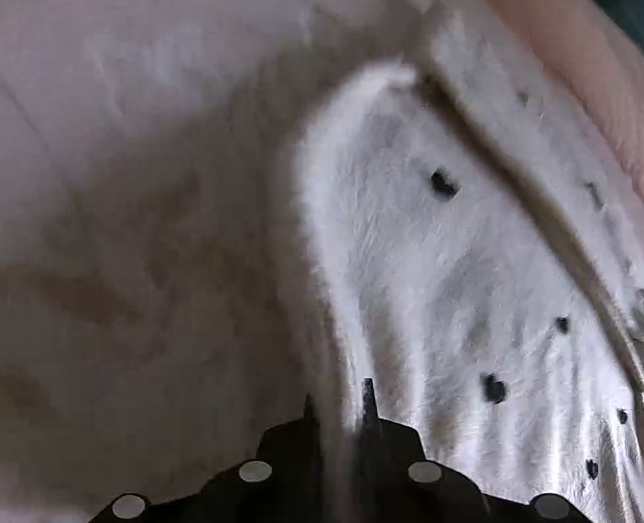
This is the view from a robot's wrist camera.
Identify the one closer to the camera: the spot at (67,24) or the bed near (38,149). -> the bed near (38,149)
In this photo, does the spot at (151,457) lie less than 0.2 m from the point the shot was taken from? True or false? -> true
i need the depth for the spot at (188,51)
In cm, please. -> 19.5 cm
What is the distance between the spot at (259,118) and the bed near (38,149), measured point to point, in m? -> 0.113 m
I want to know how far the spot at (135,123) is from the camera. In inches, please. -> 6.4 in
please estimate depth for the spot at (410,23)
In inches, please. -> 15.0 in
